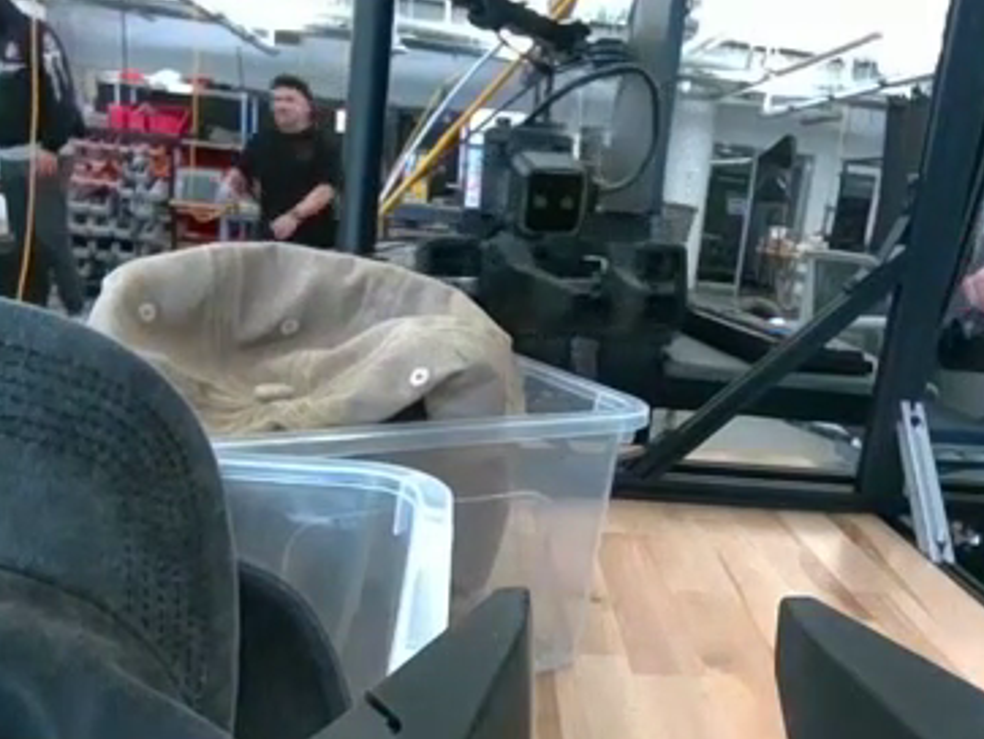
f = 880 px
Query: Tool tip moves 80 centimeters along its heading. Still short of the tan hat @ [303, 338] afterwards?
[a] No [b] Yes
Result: a
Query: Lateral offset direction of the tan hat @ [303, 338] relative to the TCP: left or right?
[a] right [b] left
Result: b
